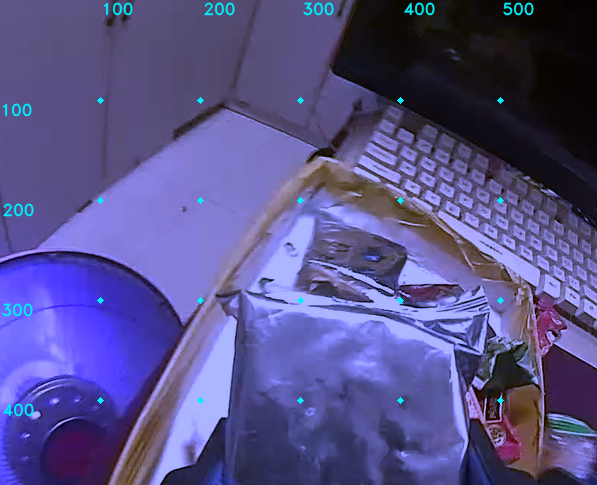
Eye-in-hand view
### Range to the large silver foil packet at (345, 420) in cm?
It's 9.2 centimetres away.

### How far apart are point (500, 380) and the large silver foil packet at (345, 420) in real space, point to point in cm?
The distance is about 17.0 centimetres.

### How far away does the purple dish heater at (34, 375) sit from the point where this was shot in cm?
About 42.9 centimetres from the camera.

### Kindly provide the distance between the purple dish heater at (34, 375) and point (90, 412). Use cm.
That's roughly 7.8 centimetres.

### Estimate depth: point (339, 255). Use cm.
It's about 26.8 centimetres away.

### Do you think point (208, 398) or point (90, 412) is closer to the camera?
I'd say point (208, 398).

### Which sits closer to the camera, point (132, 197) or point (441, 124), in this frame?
Point (441, 124).

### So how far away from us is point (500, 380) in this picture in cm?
Around 22.4 centimetres.

